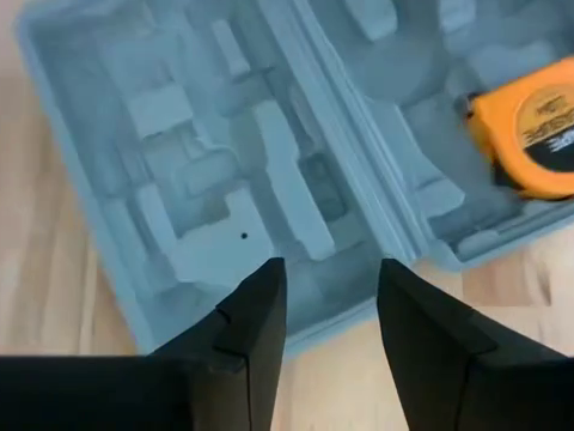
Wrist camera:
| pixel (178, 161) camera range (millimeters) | 193 |
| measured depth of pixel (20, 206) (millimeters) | 202 |
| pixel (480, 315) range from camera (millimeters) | 73 |
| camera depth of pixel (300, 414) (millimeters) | 186 |
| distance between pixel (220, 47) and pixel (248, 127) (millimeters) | 48 |
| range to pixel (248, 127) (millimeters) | 194 |
